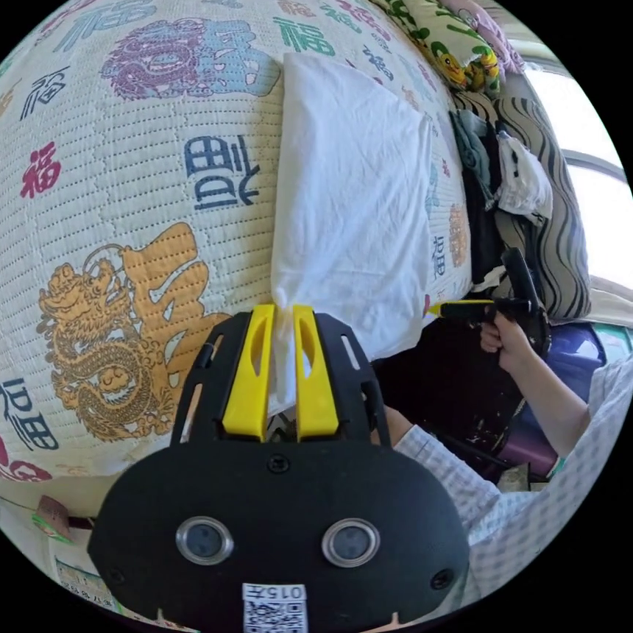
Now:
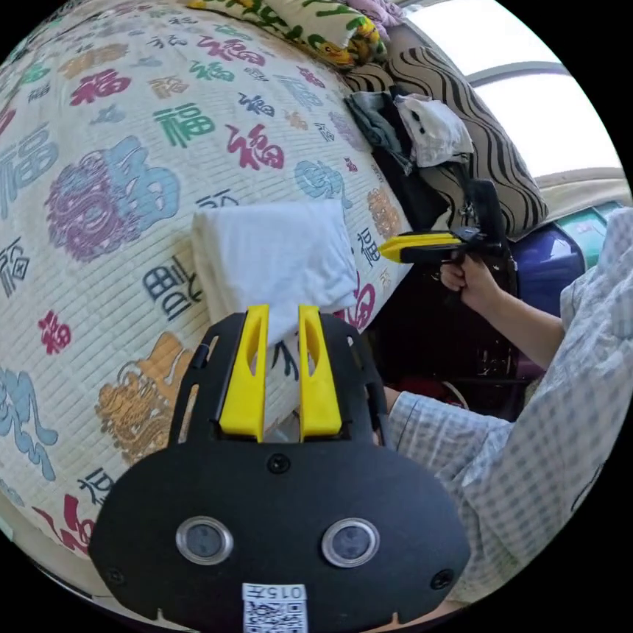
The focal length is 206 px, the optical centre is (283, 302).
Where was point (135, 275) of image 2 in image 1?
[179, 133]
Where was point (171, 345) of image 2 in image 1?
[183, 245]
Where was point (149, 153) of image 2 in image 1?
[257, 39]
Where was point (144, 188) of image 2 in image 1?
[238, 60]
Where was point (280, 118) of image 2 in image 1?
[397, 86]
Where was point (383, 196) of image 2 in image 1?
[461, 216]
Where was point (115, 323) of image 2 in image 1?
[120, 183]
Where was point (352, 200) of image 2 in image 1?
[440, 201]
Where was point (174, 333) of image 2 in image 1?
[195, 229]
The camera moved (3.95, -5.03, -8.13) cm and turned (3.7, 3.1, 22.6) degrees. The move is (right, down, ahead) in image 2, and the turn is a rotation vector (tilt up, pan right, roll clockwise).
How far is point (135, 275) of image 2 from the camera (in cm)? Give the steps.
Same point in image 1: (179, 133)
Lens distortion: too large to triangulate
Estimated depth ≈ 19.8 cm
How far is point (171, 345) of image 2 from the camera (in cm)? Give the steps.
Same point in image 1: (183, 245)
Lens distortion: too large to triangulate
Estimated depth ≈ 21.8 cm
